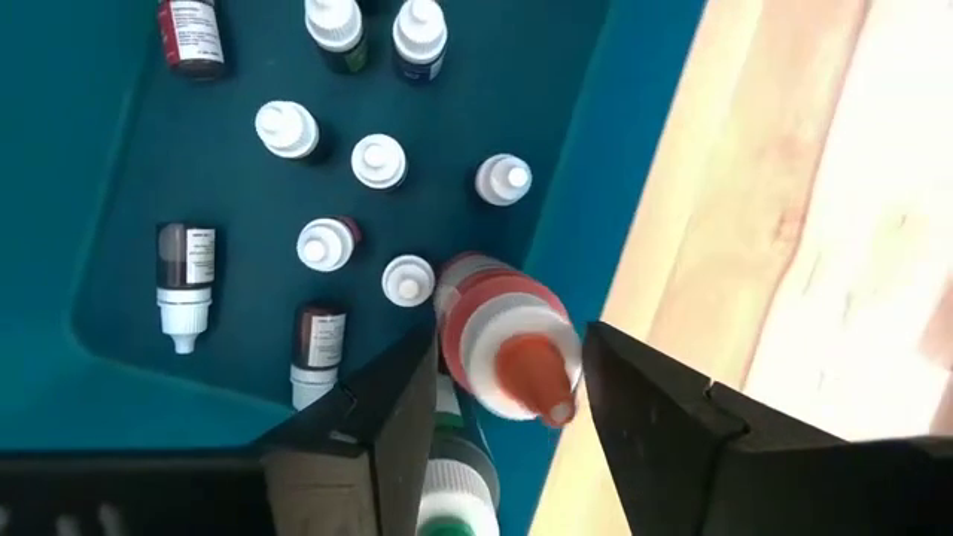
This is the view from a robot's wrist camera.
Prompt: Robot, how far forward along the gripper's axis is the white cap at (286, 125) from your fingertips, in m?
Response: 0.060m

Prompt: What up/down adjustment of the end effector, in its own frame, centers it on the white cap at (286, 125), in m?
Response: up by 0.044m

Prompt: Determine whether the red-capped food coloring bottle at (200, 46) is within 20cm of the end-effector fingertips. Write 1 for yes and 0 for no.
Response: 1

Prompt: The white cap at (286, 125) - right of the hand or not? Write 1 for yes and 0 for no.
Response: 0

